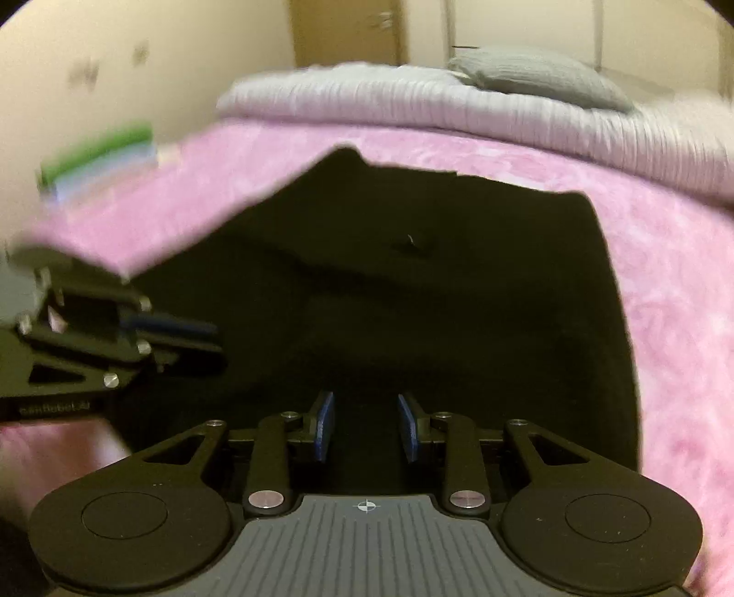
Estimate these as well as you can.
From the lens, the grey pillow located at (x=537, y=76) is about 20.8 inches away.
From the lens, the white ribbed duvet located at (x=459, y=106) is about 22.8 inches away.
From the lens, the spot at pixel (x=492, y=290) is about 8.7 inches away.
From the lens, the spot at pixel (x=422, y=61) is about 63.9 inches away.
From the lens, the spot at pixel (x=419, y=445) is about 3.7 inches away.
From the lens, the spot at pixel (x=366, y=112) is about 26.8 inches away.
